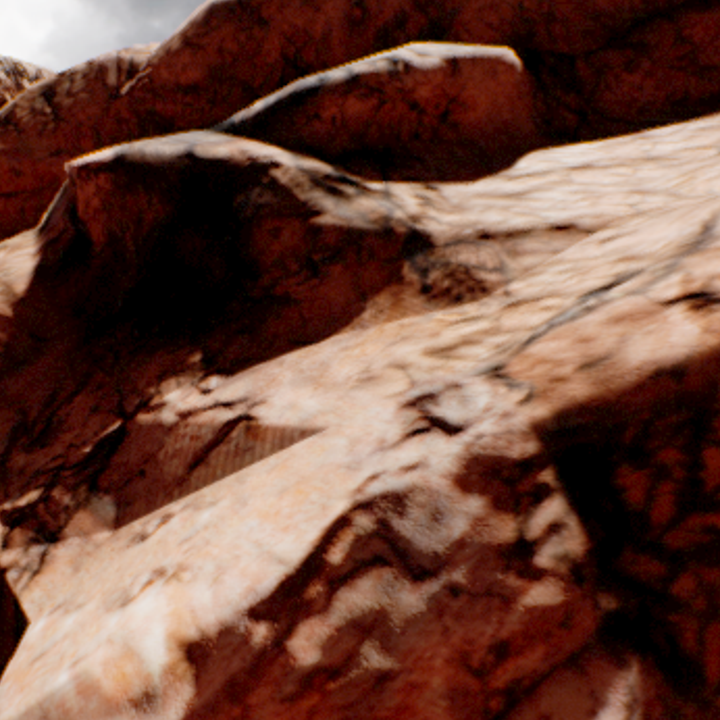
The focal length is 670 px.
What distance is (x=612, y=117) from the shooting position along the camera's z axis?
700 inches

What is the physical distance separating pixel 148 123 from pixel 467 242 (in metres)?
12.4

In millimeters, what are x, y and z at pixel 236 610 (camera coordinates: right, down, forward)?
(-1210, 2445, 6163)

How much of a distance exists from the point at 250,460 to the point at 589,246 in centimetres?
608

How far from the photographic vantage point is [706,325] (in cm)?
739

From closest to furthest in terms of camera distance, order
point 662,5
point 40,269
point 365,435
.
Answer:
point 365,435, point 40,269, point 662,5

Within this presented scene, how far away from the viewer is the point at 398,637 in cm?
590

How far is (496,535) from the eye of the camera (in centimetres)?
663

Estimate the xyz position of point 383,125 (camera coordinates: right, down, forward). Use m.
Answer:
(0.39, -5.25, 16.12)

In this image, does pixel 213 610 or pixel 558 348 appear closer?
pixel 213 610

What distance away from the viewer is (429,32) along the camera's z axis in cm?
1917

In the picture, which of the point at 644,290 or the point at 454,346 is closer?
the point at 644,290

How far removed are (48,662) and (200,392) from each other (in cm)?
535

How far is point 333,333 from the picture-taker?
11.5 metres

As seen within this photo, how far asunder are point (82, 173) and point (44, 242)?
9.26ft

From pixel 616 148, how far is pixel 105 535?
13.0 metres

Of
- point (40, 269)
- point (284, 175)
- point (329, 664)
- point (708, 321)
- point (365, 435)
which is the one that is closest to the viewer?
point (329, 664)

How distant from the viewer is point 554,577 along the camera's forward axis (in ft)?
21.0

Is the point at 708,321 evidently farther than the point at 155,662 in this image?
Yes

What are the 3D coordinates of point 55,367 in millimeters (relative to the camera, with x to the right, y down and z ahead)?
(-6430, 140, 13200)

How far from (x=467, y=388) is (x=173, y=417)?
490 cm

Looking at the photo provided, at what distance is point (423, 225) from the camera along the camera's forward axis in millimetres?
12608

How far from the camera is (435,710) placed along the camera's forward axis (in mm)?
5879
